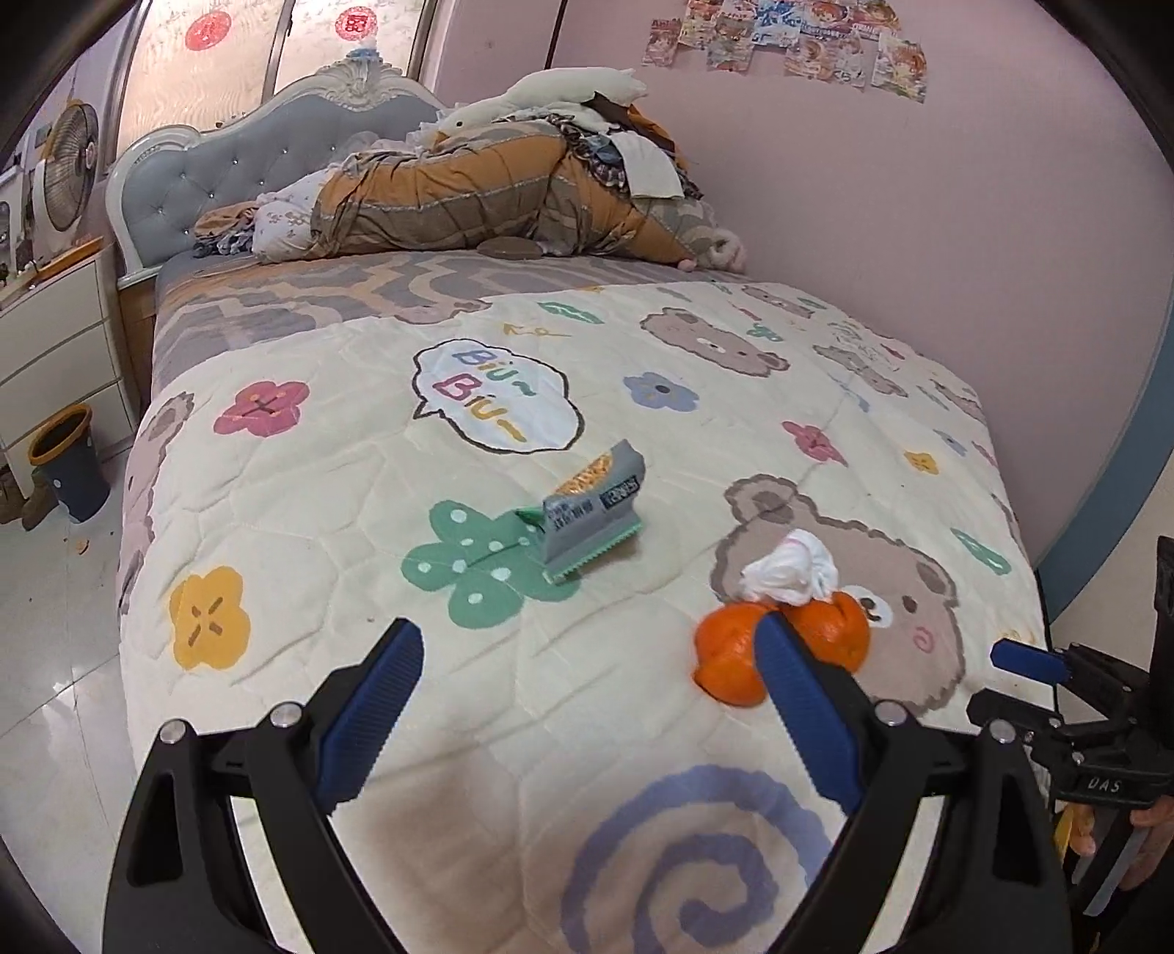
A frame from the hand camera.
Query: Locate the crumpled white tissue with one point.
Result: [792, 566]
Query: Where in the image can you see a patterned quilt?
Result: [309, 514]
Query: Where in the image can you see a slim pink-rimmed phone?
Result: Not in the image
